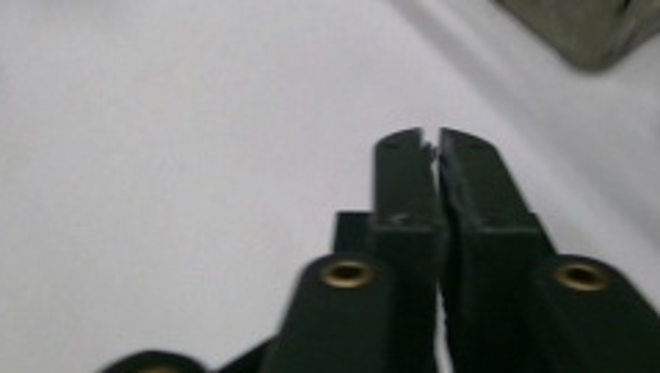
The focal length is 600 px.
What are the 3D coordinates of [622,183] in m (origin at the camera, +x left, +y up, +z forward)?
(-0.087, 0.001, 0.173)

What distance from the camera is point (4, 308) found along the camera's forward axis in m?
0.197

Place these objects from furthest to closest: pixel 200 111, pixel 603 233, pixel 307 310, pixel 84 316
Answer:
pixel 200 111
pixel 84 316
pixel 603 233
pixel 307 310

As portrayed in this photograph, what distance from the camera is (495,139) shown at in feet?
0.615

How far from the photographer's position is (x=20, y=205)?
21.5 centimetres

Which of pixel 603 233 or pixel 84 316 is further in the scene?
pixel 84 316

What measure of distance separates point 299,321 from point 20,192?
189mm

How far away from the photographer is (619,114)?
0.184 m

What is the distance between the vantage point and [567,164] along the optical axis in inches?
7.07

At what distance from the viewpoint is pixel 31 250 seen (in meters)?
0.205

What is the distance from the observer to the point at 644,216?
0.550 feet

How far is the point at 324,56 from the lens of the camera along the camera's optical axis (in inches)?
8.56

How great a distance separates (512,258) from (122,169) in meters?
0.170

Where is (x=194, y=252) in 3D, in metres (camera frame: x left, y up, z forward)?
(0.041, -0.020, 0.192)

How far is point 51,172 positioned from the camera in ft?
0.718

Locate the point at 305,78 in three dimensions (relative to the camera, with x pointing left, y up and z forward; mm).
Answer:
(9, 39, 215)

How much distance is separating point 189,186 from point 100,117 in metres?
0.051

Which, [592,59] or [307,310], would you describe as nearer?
[307,310]

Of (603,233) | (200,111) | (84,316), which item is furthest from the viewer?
(200,111)

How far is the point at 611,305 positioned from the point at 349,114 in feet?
0.486

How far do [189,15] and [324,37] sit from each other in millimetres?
60

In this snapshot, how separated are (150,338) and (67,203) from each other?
6.1 centimetres

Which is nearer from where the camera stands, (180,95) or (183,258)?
(183,258)
